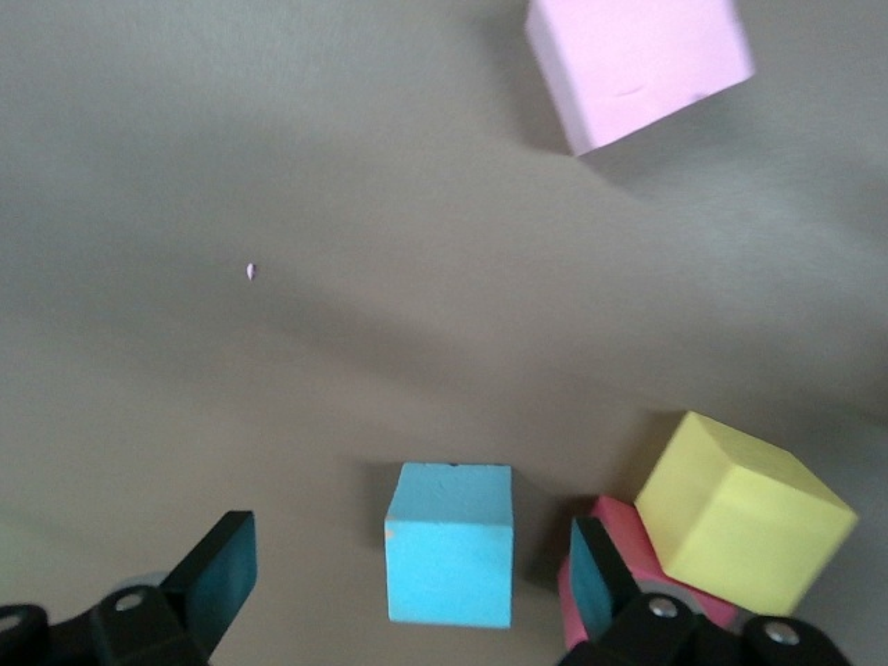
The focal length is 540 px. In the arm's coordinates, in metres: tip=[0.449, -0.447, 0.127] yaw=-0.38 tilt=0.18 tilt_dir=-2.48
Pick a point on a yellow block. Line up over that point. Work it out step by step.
Yellow block: pixel (744, 526)
Where the gripper would land: (451, 392)
Gap right in the image: about 0.134 m
Gap up in the image: about -0.039 m
Image right, in the arm's axes = (cos(yaw), sin(yaw)) = (cos(-0.38), sin(-0.38)) = (0.929, -0.371)
Image up, in the arm's axes = (-sin(yaw), cos(yaw)) = (0.371, 0.929)
Move = gap right * image right + gap up * image up = 0.134 * (0.929, -0.371) + (-0.039) * (0.371, 0.929) = (0.110, -0.086) m
Goal = tip + move = (0.449, -0.447) + (0.110, -0.086) = (0.559, -0.533) m
Length of the move = sqrt(0.110^2 + (-0.086)^2) = 0.140 m
Lined up before the move (within 0.02 m)? 0.140 >= 0.02, so no
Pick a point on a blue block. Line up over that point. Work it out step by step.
Blue block: pixel (448, 521)
Where the gripper would land: (451, 392)
Gap right in the image: about 0.003 m
Gap up in the image: about -0.044 m
Image right, in the arm's axes = (cos(yaw), sin(yaw)) = (cos(-0.38), sin(-0.38)) = (0.929, -0.371)
Image up, in the arm's axes = (-sin(yaw), cos(yaw)) = (0.371, 0.929)
Move = gap right * image right + gap up * image up = 0.003 * (0.929, -0.371) + (-0.044) * (0.371, 0.929) = (-0.014, -0.042) m
Goal = tip + move = (0.449, -0.447) + (-0.014, -0.042) = (0.435, -0.489) m
Length of the move = sqrt((-0.014)^2 + (-0.042)^2) = 0.044 m
Lined up before the move (within 0.02 m)? 0.044 >= 0.02, so no
